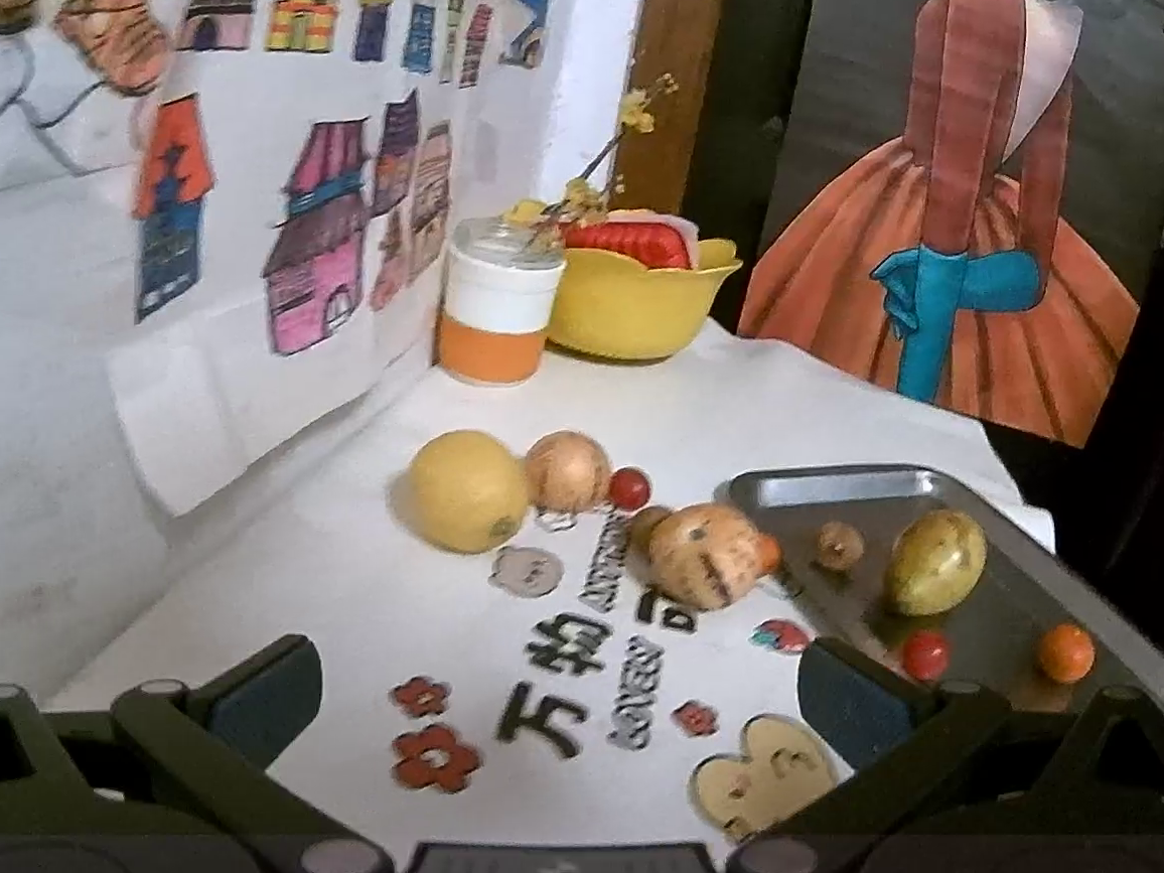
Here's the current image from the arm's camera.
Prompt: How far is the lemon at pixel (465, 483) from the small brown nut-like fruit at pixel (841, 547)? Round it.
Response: About 8 in.

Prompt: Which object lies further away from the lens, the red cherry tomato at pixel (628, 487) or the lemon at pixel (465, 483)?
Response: The red cherry tomato.

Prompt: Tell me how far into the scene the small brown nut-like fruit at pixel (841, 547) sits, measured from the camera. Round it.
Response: About 15 in.

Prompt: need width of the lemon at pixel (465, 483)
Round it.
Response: About 2 in.

